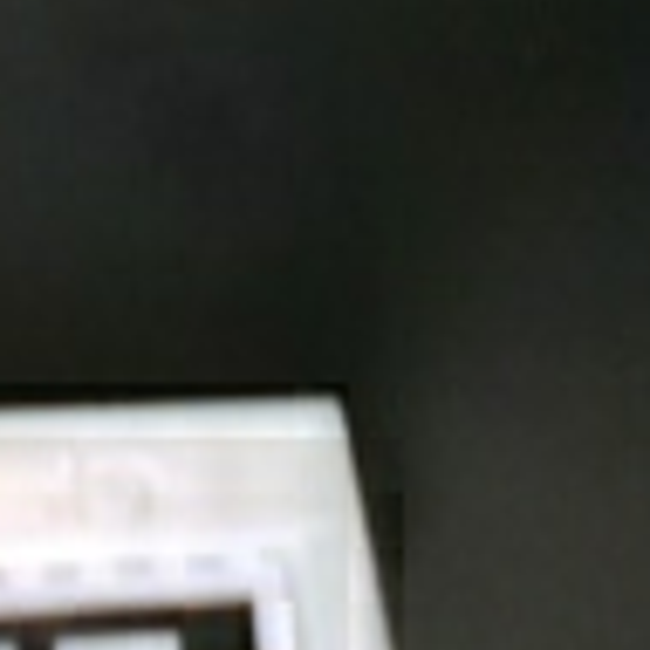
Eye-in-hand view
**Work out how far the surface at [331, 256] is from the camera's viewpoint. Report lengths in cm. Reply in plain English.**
Maybe 9.7 cm.

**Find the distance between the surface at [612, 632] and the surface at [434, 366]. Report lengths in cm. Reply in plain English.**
I'd say 2.4 cm.

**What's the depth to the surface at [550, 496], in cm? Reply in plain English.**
Close to 10.4 cm.

